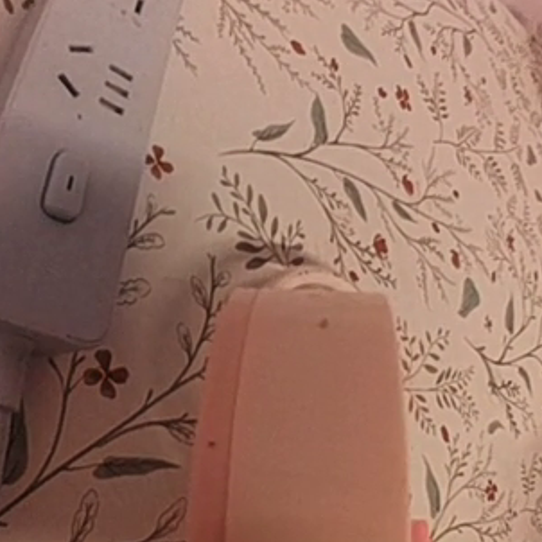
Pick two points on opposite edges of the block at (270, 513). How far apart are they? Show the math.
Physical size ≈ 2.7 cm
Endpoints: (189, 513), (410, 513)
Size in pixels = 410 - 189 = 221 px
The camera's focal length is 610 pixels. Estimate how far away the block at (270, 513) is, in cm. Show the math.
Depth = focal length * physical size / size in pixels = 610 * 2.7 / 221 = 7.5 cm
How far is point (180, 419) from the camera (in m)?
0.19
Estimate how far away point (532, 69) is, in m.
0.59
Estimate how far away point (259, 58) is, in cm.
25.6
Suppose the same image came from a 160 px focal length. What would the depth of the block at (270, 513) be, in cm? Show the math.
Depth = focal length * physical size / size in pixels = 160 * 2.7 / 221 = 2.0 cm
